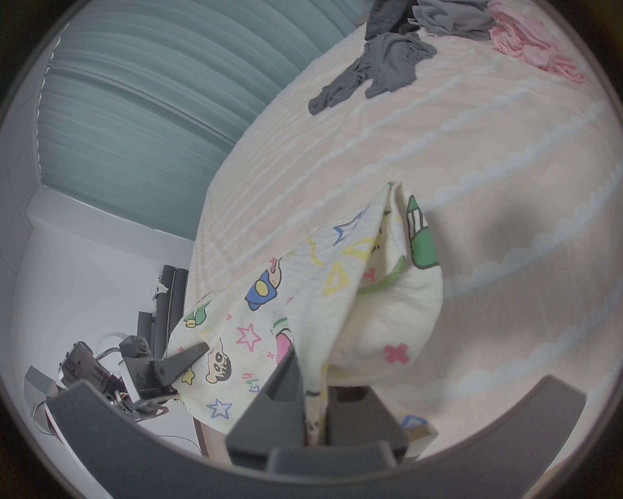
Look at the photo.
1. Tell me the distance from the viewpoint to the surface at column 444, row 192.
About 12.5 centimeters.
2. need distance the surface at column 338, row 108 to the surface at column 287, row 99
About 49.2 centimeters.
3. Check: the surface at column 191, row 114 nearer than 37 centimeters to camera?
No.
